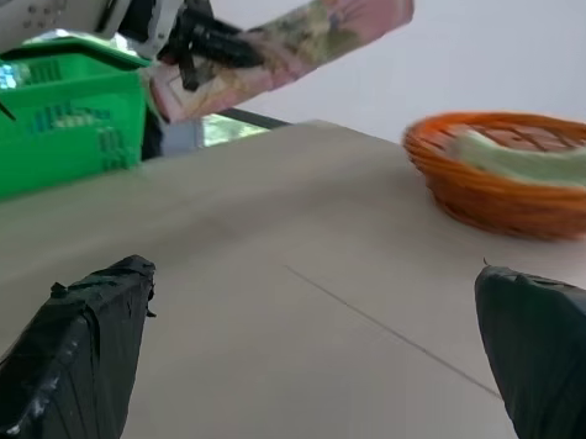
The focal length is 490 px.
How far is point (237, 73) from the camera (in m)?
0.442
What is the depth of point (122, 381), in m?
0.084
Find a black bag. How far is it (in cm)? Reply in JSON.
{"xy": [576, 365], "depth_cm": 6.8}
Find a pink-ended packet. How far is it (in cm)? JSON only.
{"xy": [370, 5], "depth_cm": 43.2}
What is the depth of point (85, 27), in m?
0.365
